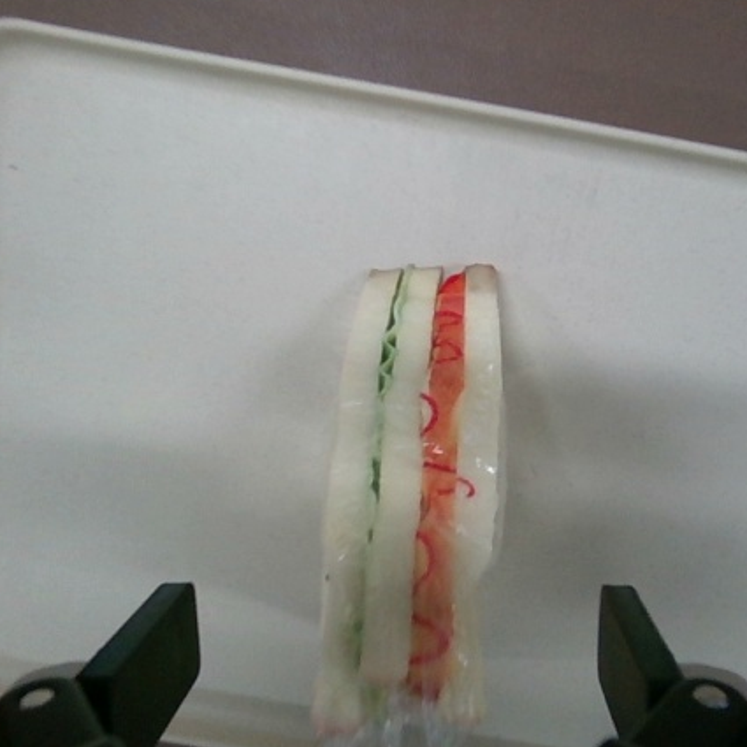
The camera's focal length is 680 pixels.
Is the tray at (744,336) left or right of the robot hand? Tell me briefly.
Right, as far as I can tell.

